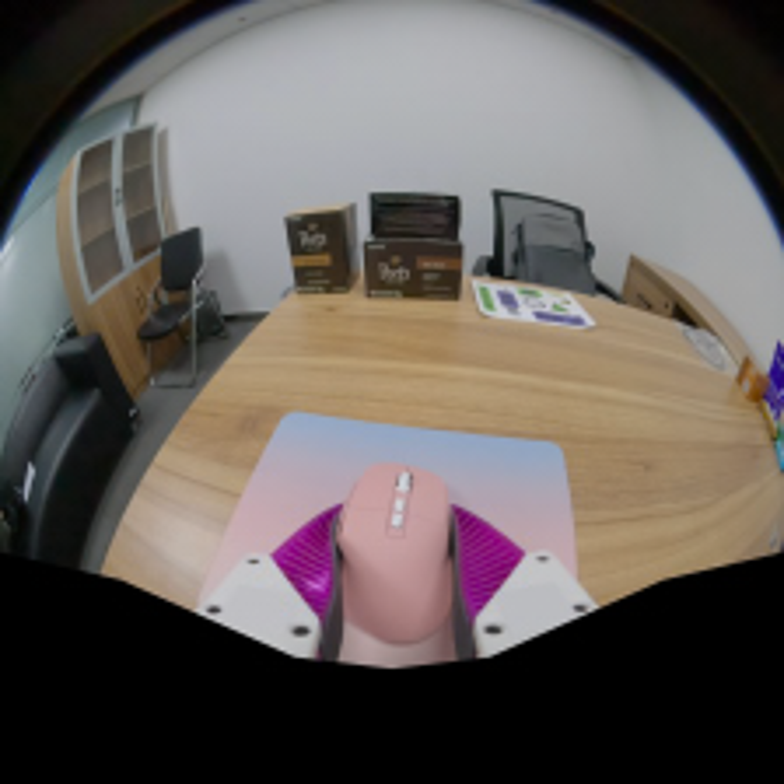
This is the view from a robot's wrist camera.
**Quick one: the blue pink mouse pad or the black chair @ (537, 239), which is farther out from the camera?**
Farther: the black chair

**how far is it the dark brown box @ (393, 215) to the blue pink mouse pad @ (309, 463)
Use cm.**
approx 35.7cm

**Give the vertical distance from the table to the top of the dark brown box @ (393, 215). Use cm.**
Its top is 16.3cm up.

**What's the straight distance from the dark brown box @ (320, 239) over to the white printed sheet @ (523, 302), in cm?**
roughly 34.8cm

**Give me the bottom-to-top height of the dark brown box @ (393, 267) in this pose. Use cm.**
I'd say 9.3cm.

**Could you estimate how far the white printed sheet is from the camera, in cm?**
It's roughly 46.6cm from the lens.

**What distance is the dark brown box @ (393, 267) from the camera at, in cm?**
43.8cm.

